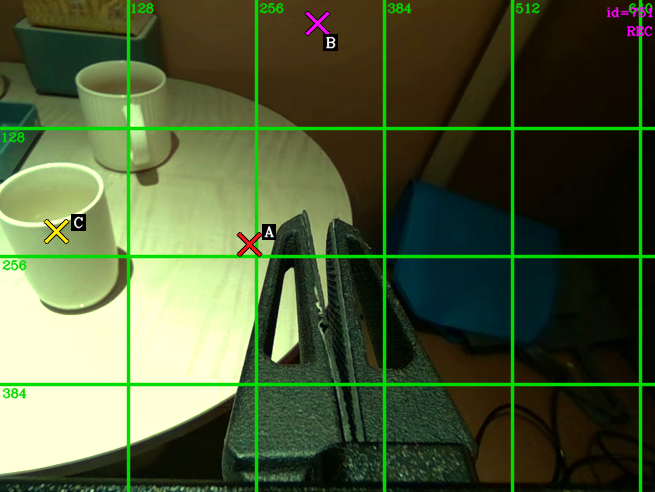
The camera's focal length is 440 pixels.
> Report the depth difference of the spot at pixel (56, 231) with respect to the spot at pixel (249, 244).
My estimate is -15.7 cm.
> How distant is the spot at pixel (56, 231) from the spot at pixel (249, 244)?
~18.8 cm
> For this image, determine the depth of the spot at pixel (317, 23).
Its depth is about 67.7 cm.
